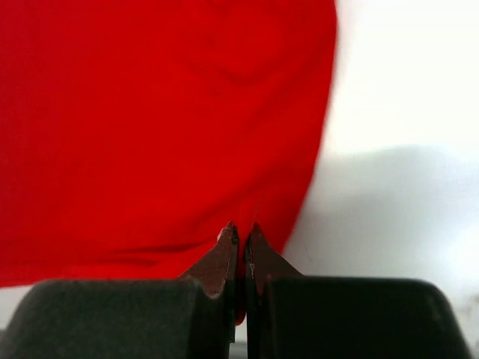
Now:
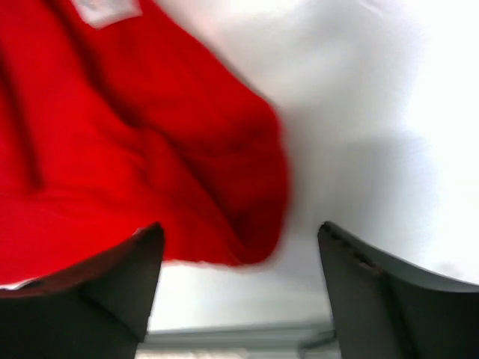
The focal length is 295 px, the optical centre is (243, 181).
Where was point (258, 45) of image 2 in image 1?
[339, 91]
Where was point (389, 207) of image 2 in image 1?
[422, 227]
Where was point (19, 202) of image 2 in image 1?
[128, 175]
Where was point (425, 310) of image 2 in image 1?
on the gripper
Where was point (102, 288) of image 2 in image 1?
on the gripper
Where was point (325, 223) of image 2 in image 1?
on the gripper
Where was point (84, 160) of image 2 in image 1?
[194, 148]
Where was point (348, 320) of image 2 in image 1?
on the gripper
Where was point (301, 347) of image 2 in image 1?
out of view
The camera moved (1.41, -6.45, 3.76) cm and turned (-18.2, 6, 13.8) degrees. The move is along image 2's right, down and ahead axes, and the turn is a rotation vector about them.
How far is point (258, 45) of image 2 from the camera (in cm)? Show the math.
Match in image 1: (339, 91)
Lens distortion: small
With the camera's turn undone = (339, 91) rotated by (18.2, -6, -13.8) degrees = (280, -43)
Shift in y = -43 - 45 = -88 px
Pixels from centre = -43 - 181 = -224 px
Depth = (focal length × move down - pixels from centre × move ahead) / shift = (295 × (-6.45) - (-224) × 3.76) / (-88) = (-1902.75 - (-842.24)) / (-88) = -1060.51 / (-88) = 12.1 cm
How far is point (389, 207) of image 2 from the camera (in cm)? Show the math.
Match in image 1: (422, 227)
Lens distortion: small
With the camera's turn undone = (422, 227) rotated by (18.2, -6, -13.8) degrees = (380, 94)
Shift in y = 94 - 207 = -113 px
Pixels from centre = 94 - 181 = -87 px
Depth = (focal length × move down - pixels from centre × move ahead) / shift = (295 × (-6.45) - (-87) × 3.76) / (-113) = (-1902.75 - (-327.12)) / (-113) = -1575.63 / (-113) = 13.9 cm
